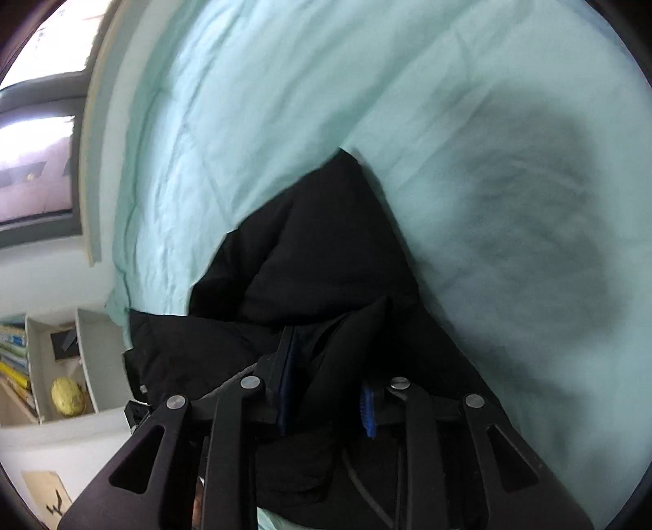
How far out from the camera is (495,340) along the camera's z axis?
0.138 metres

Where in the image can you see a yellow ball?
[67, 396]

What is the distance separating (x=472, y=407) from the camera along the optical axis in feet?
0.218

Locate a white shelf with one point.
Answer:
(49, 367)

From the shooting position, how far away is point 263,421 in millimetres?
69

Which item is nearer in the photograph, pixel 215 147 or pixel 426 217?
pixel 426 217

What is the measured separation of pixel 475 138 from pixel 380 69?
0.096m

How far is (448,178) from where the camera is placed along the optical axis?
0.474 feet

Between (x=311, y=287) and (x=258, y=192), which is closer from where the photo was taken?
(x=311, y=287)

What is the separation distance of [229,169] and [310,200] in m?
0.201

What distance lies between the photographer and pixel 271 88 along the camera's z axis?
0.750 feet

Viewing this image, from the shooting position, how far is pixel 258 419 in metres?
0.070

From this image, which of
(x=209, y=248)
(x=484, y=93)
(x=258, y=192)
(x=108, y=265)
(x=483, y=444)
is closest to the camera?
(x=483, y=444)

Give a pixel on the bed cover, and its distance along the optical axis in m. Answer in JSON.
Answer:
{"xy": [488, 163], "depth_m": 0.124}

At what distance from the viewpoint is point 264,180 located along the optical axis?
264mm

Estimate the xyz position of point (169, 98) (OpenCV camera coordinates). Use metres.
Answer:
(-0.376, -0.434, 0.423)

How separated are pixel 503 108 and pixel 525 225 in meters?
0.077

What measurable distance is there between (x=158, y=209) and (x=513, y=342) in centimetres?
72.5

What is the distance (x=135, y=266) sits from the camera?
77.5 cm

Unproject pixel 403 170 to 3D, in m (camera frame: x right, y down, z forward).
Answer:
(0.057, -0.076, 0.164)
